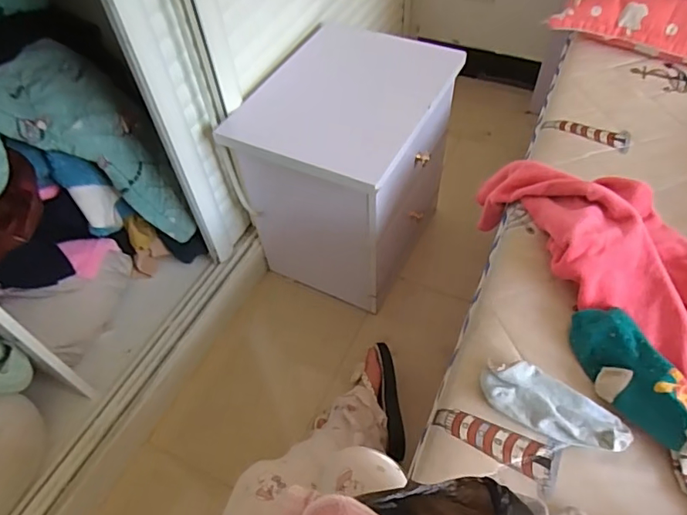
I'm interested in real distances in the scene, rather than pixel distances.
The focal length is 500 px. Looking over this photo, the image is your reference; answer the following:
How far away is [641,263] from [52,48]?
3.640 feet

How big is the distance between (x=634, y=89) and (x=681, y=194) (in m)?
0.271

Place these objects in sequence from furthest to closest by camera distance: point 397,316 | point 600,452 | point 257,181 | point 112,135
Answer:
point 397,316, point 257,181, point 112,135, point 600,452

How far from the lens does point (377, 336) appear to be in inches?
46.04

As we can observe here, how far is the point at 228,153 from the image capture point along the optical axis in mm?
1016

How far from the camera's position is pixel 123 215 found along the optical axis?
107.3 cm

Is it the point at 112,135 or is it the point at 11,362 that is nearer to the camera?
the point at 11,362

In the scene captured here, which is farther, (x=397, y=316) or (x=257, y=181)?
(x=397, y=316)

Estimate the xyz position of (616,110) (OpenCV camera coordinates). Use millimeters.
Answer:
(513, -276, 933)

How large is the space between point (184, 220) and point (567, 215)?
761mm

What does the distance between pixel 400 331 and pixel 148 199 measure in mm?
629

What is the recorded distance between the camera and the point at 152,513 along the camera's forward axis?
154.8 centimetres

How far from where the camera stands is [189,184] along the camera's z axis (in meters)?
0.970

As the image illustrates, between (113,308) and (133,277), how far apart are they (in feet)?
0.272

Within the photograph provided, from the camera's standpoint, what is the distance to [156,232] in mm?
1125

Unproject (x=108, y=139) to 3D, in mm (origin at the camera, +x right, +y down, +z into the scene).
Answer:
(-441, -221, 931)

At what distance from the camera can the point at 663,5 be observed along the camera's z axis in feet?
3.148

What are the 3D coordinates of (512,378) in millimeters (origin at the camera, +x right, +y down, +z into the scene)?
(201, 144, 590)

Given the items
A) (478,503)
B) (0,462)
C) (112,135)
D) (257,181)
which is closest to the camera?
(478,503)

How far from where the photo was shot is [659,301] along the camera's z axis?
64.7 centimetres

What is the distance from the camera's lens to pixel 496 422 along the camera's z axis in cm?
59.1

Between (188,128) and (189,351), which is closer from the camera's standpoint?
(188,128)

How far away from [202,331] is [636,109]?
0.979 metres
